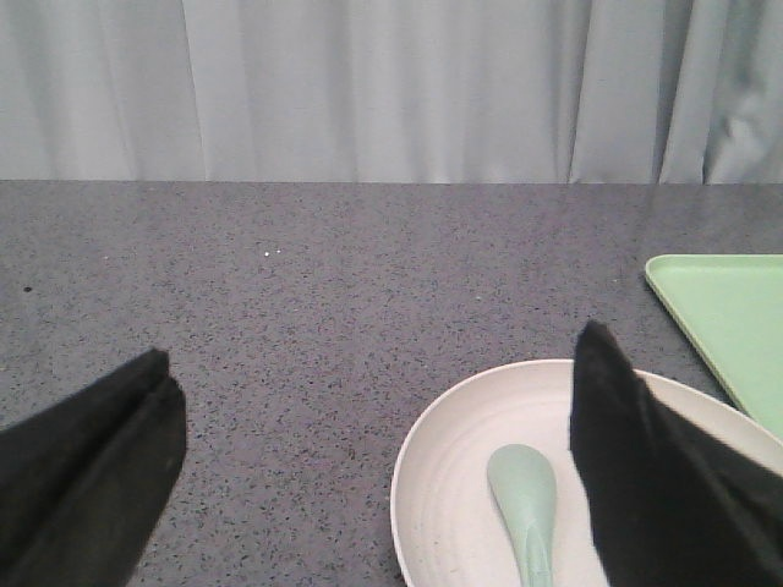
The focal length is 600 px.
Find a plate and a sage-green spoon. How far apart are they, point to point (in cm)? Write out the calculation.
Plate: pixel (453, 543), depth ≈ 30.9 cm
Sage-green spoon: pixel (520, 473), depth ≈ 32.9 cm
Gap across the image ≈ 4.8 cm
Depth gap = 32.9 − 30.9 = 2.0 cm
Total distance = √(gap across the image² + depth gap²) = √(4.8² + 2.0²) = 5.2 cm
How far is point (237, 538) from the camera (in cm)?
31.3
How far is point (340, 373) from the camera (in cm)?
42.5
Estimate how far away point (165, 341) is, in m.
0.455
